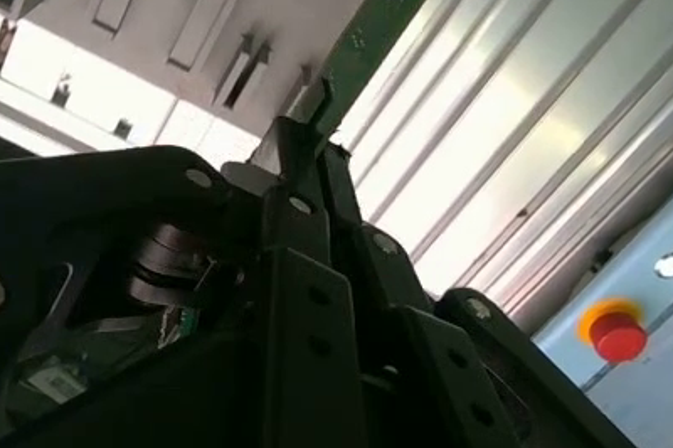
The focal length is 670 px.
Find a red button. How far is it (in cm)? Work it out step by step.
Pixel: (618, 337)
Opposite edges: (598, 319), (636, 357)
Size in the image = sqrt((636 - 598)^2 + (357 - 319)^2) = 54 px
Physical size: about 3.1 cm
Depth = focal length * physical size / size in the image = 670 * 3.1 / 54 = 38.5 cm
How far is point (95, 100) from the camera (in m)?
0.385
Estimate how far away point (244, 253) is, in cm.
11.5
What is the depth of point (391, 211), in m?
0.416
